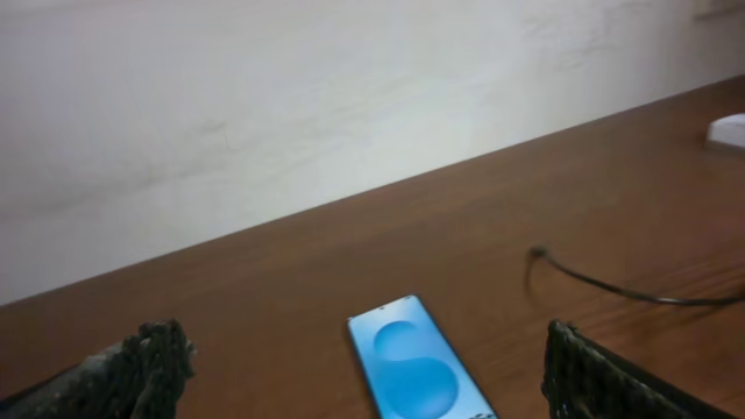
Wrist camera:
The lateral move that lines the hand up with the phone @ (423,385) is 0.039 m right.
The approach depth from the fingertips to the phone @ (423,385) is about 0.130 m.
